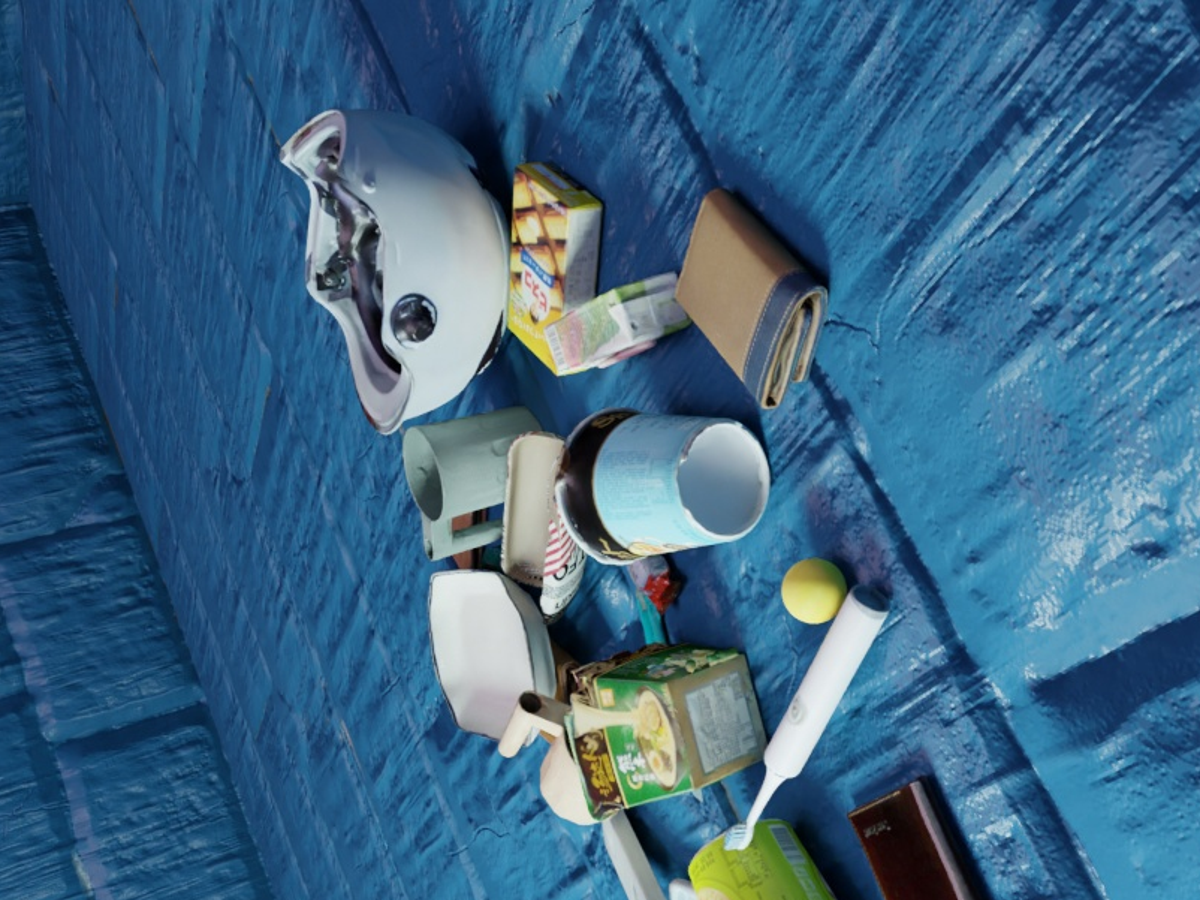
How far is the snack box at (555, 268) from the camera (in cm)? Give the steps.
Endpoints: (559, 170), (550, 370)
Real size ≈ 15.3 cm
Size in the image = √((559 − 550)² + (370 − 170)²) = 200 px
Focal length ≈ 1370 px
Distance from the camera = focal length × real size / size in the image = 1370 × 15.3 / 200 = 104.8 cm
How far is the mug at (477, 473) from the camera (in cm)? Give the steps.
Endpoints: (472, 415), (471, 549)
Real size ≈ 11.7 cm
Size in the image = √((472 − 471)² + (549 − 415)²) = 134 px
Distance from the camera = focal length × real size / size in the image = 1370 × 11.7 / 134 = 119.6 cm
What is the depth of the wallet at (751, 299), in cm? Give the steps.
Endpoints: (689, 236), (811, 366)
Real size ≈ 10.9 cm
Size in the image = √((811 − 689)² + (366 − 236)²) = 178 px
Distance from the camera = focal length × real size / size in the image = 1370 × 10.9 / 178 = 83.9 cm
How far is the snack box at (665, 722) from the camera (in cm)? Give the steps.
Endpoints: (570, 749), (757, 696)
Real size ≈ 14.1 cm
Size in the image = √((757 − 570)² + (749 − 696)²) = 194 px
Distance from the camera = focal length × real size / size in the image = 1370 × 14.1 / 194 = 99.6 cm
